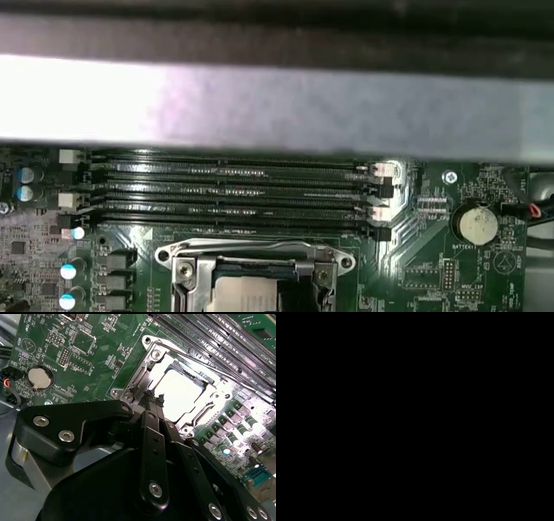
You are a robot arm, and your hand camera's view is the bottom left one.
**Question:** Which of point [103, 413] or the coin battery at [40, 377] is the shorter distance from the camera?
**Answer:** point [103, 413]

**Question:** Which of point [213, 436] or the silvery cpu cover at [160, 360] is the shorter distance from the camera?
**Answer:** the silvery cpu cover at [160, 360]

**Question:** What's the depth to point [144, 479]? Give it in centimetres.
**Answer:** That's 6.4 cm.

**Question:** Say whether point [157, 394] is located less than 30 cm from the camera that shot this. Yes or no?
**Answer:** yes

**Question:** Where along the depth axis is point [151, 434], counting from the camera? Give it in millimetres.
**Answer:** I'd say 95 mm.

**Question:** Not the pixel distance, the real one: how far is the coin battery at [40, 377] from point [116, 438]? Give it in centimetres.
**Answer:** About 10.2 cm, straight-line.

